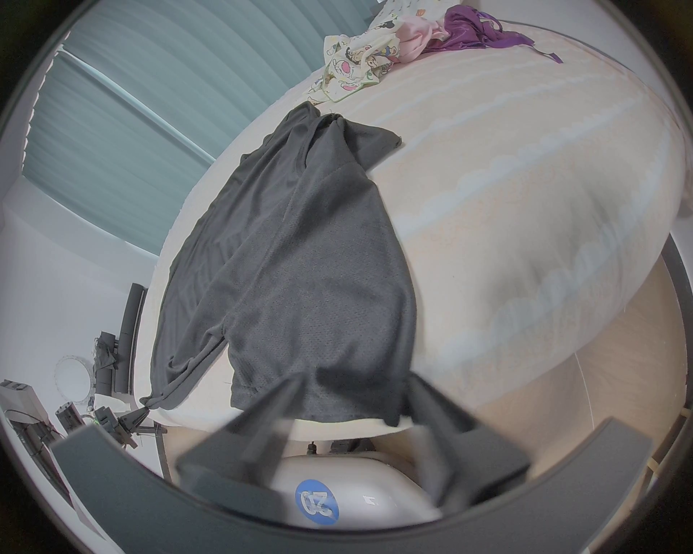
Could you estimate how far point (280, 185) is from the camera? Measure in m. Approx. 0.217 meters.
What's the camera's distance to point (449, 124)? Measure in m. Approx. 0.125 meters.
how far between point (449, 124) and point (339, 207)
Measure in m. Approx. 0.130 meters.
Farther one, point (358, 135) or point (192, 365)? Point (192, 365).
